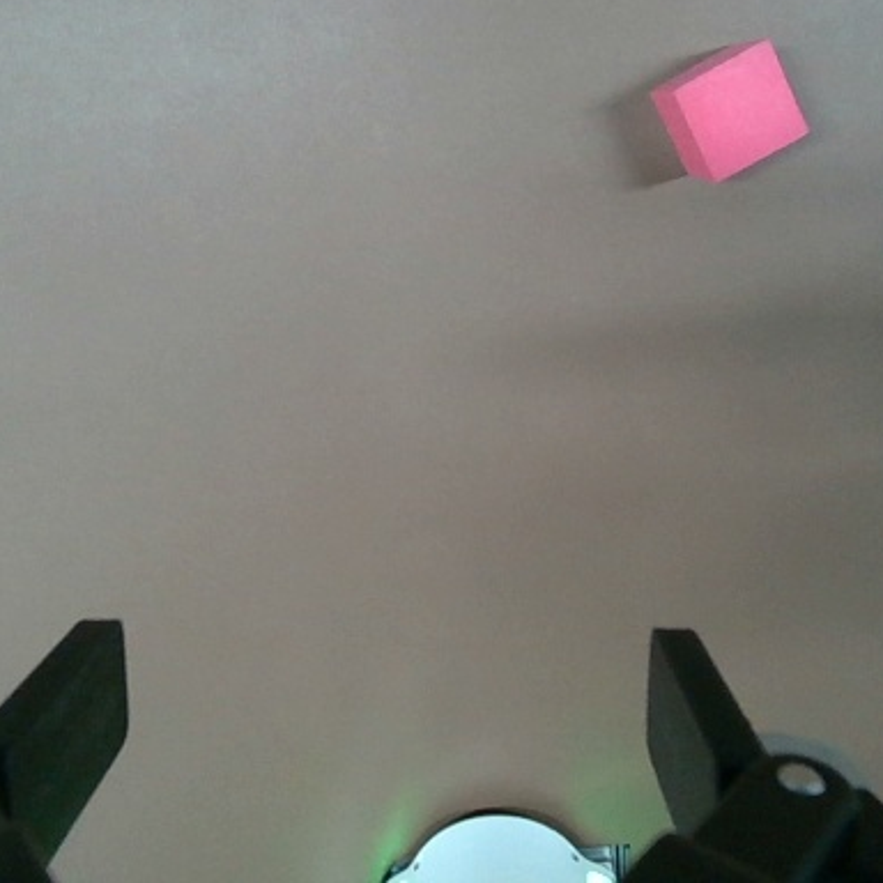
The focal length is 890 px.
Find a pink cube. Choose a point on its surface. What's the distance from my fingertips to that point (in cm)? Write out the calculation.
Where the fingertips would meet: at (388, 678), depth: about 16.4 cm
Pink cube: at (730, 111), depth: about 50.1 cm
Ahead = object depth - fingertip depth = 50.1 - 16.4 = 33.7 cm
Right of the fingertips: about 17.2 cm
Down from the fingertips: about -19.2 cm
Total distance = sqrt(ahead^2 + right^2 + down^2) = sqrt(33.7^2 + 17.2^2 + (-19.2)^2) = 42.4 cm
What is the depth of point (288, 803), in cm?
69.8
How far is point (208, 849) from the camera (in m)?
0.710
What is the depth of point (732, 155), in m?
0.508
